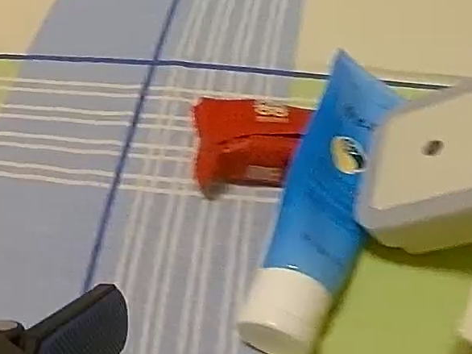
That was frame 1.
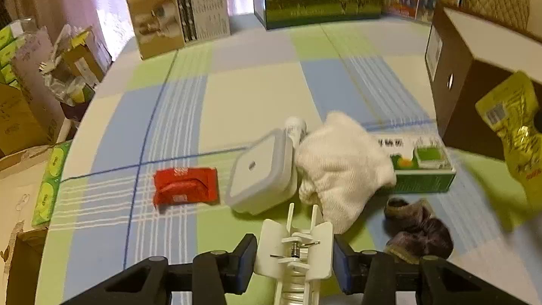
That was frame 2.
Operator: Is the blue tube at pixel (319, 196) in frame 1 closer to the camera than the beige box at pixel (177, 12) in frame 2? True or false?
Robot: true
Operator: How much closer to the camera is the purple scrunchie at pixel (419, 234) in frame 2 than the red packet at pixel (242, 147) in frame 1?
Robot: 48 millimetres
